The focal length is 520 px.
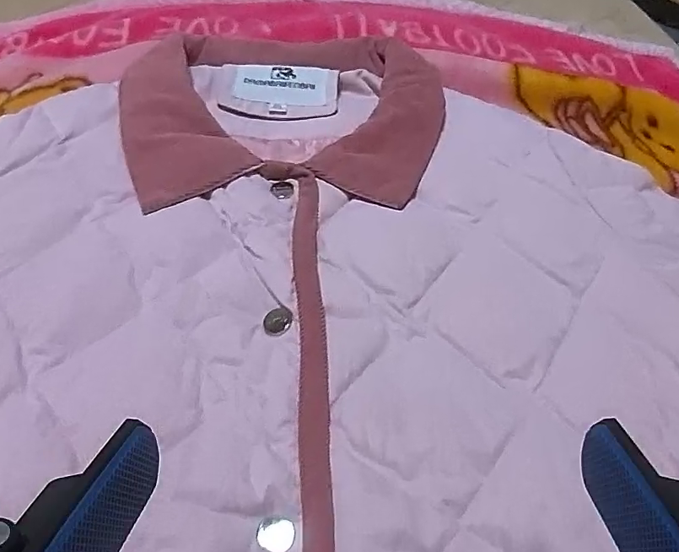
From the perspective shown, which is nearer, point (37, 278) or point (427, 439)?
point (427, 439)

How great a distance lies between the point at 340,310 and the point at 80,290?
134 mm

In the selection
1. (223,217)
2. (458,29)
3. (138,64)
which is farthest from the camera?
(458,29)

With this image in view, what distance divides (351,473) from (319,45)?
0.346 meters

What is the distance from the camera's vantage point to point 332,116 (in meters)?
0.355

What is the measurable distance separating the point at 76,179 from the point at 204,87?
4.87 inches

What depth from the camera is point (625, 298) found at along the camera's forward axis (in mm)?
260

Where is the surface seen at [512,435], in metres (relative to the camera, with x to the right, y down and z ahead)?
(0.075, 0.069, 0.209)

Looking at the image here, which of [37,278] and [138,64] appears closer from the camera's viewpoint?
[37,278]

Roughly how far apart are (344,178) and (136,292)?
0.455 ft

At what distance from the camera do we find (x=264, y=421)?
209 millimetres

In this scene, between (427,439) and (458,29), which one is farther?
(458,29)

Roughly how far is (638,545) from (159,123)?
33.1 cm

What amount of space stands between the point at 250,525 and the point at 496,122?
1.026 feet

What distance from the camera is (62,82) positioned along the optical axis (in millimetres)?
397

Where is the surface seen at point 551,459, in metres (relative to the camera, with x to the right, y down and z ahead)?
(0.091, 0.079, 0.201)

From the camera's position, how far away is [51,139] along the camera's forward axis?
308mm

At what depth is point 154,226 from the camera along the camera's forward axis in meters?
0.276

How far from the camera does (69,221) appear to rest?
10.71 inches

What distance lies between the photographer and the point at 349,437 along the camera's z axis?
8.15 inches

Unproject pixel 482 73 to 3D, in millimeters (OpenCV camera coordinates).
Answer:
(129, -185, 436)

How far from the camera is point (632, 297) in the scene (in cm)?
26.0

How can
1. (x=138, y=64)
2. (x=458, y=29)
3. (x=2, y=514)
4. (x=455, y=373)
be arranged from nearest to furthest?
(x=2, y=514) → (x=455, y=373) → (x=138, y=64) → (x=458, y=29)
